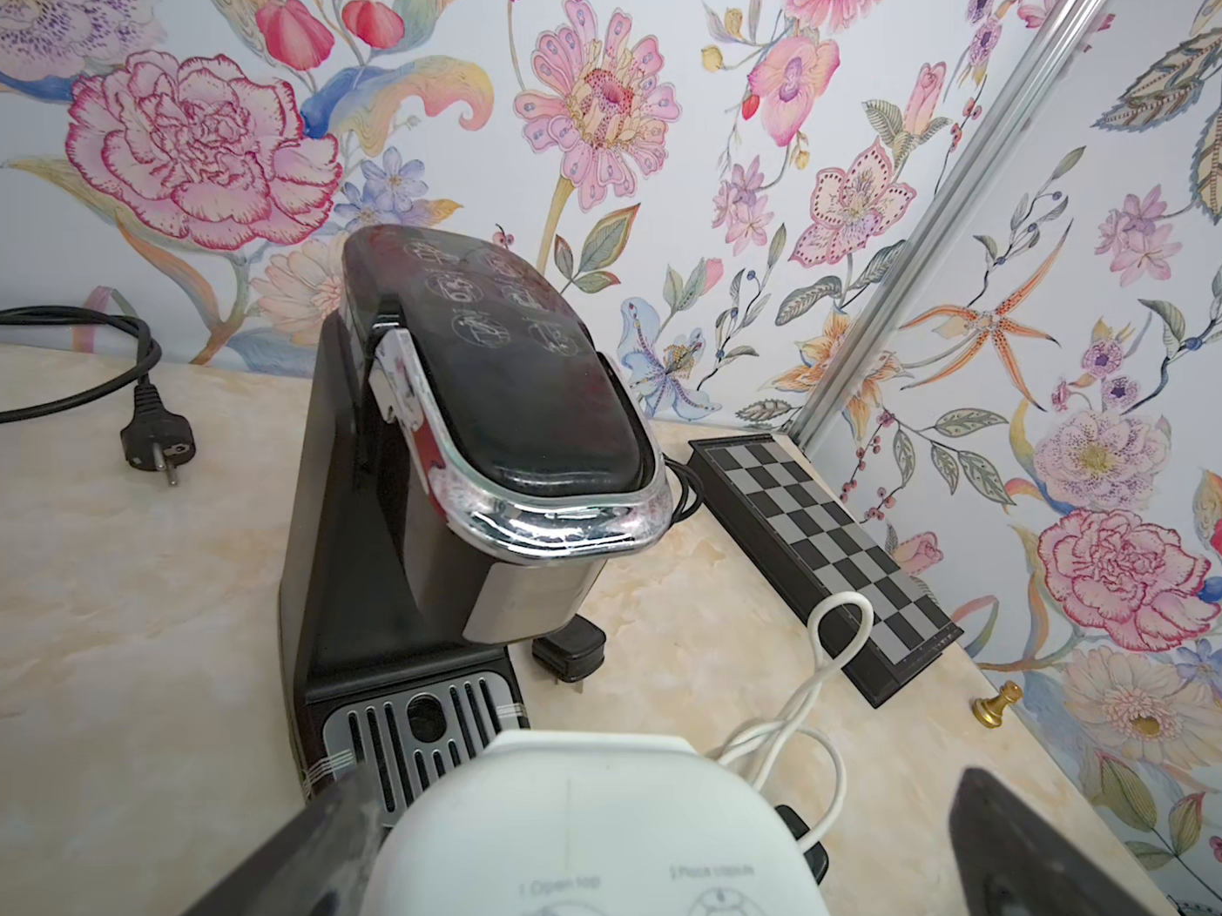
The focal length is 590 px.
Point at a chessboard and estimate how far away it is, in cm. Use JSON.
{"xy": [806, 542], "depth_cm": 62.0}
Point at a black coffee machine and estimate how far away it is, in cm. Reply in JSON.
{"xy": [481, 470], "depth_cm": 18.5}
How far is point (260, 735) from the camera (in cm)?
30.9
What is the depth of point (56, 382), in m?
0.412
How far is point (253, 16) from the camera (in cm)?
39.1
